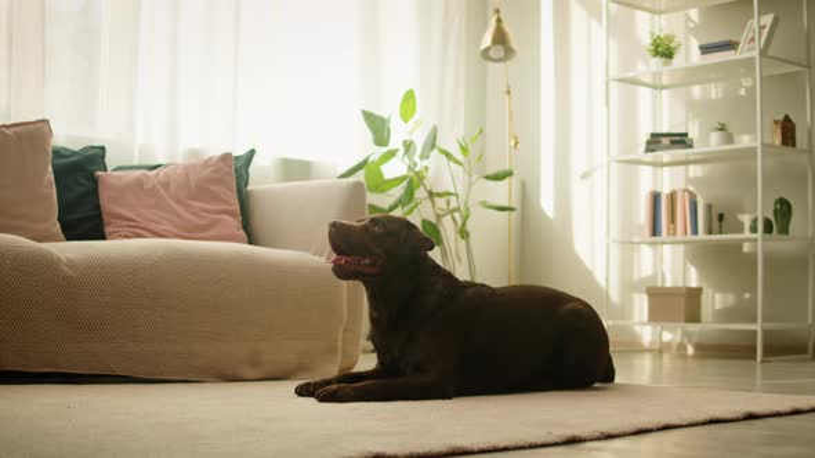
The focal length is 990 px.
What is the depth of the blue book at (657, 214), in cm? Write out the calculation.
Endpoints: (657, 191), (657, 236)
Physical span ≈ 22.4 cm
Span in the image = 236 − 191 = 45 px
Distance from the camera = focal length × physical span / span in the image = 990 × 22.4 / 45 = 492.8 cm
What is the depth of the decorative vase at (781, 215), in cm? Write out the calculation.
Endpoints: (783, 196), (780, 235)
Physical span ≈ 17.8 cm
Span in the image = √((783 − 780)² + (235 − 196)²) = 39 px
Distance from the camera = focal length × physical span / span in the image = 990 × 17.8 / 39 = 451.8 cm
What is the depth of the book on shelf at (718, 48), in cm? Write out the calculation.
Endpoints: (698, 49), (739, 43)
Physical span ≈ 19.7 cm
Span in the image = √((739 − 698)² + (49 − 43)²) = 41 px
Distance from the camera = focal length × physical span / span in the image = 990 × 19.7 / 41 = 475.7 cm
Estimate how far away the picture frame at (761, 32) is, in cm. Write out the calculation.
Endpoints: (773, 13), (738, 52)
Physical span ≈ 24.7 cm
Span in the image = √((773 − 738)² + (52 − 13)²) = 52 px
Distance from the camera = focal length × physical span / span in the image = 990 × 24.7 / 52 = 470.2 cm
